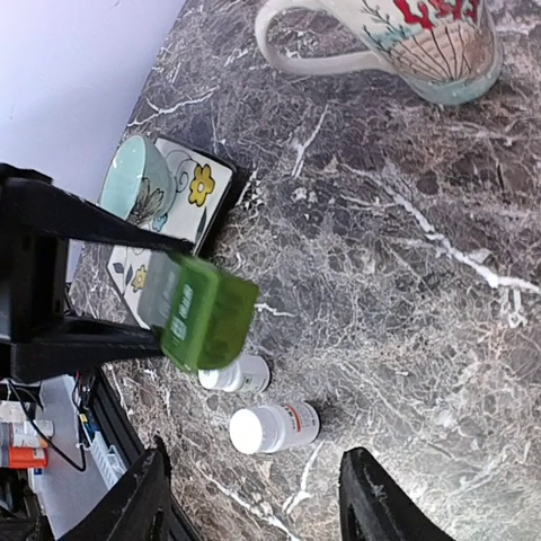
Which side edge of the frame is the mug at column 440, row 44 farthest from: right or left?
left
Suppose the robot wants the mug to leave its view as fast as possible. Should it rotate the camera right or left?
left
